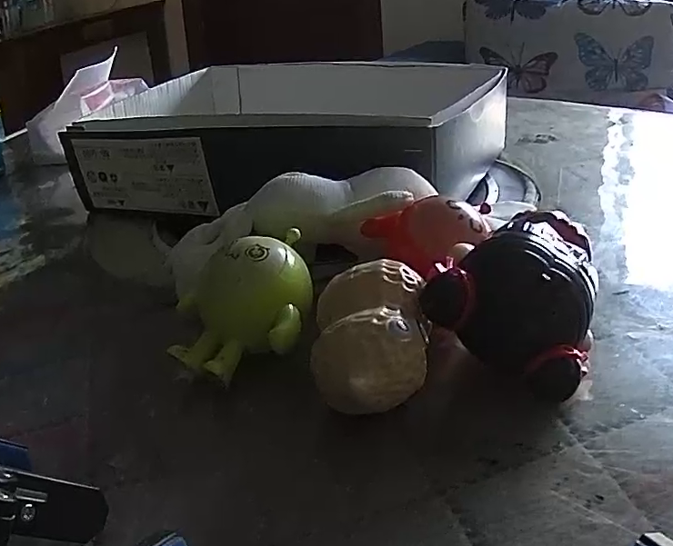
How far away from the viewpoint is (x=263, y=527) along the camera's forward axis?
0.200 meters

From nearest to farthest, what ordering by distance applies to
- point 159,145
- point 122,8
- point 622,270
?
1. point 622,270
2. point 159,145
3. point 122,8

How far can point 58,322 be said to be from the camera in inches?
13.40

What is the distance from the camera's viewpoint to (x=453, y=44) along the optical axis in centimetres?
193.2

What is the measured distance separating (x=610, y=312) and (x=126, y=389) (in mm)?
219

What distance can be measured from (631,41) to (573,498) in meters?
1.649

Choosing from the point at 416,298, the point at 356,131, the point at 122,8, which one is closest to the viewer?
the point at 416,298

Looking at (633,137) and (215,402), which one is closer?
(215,402)

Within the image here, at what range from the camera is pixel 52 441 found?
250 mm

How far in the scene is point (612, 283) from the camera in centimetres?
31.7

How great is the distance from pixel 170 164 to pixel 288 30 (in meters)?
2.324

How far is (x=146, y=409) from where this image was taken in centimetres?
26.2

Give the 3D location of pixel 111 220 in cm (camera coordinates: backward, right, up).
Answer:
(-47.0, -16.2, 4.1)

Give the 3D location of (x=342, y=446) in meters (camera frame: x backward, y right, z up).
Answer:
(-0.231, 0.002, -0.060)

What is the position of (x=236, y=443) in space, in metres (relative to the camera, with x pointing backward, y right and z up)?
(-0.238, -0.037, -0.061)

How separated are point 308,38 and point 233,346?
2455mm

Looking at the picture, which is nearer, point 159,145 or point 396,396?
point 396,396

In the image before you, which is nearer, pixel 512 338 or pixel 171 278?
pixel 512 338

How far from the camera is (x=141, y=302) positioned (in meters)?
0.347

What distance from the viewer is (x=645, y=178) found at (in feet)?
1.504

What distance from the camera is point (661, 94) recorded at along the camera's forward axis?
1538mm

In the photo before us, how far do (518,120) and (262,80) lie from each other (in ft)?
0.787

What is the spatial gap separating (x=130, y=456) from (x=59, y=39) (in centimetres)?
239.6
